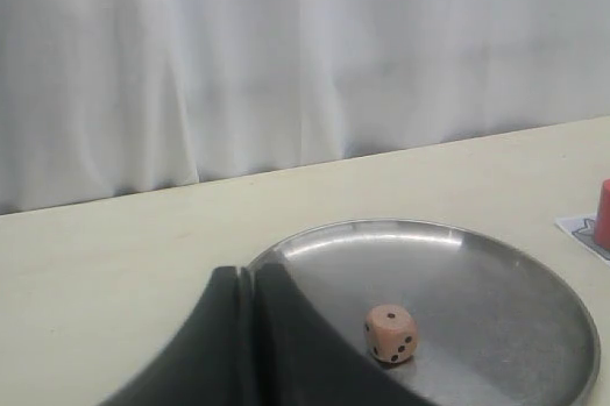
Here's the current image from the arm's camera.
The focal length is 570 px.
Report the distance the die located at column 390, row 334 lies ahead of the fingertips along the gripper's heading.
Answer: 21.6 cm
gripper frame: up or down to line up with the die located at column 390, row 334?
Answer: Down
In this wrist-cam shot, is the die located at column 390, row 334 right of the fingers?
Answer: Yes
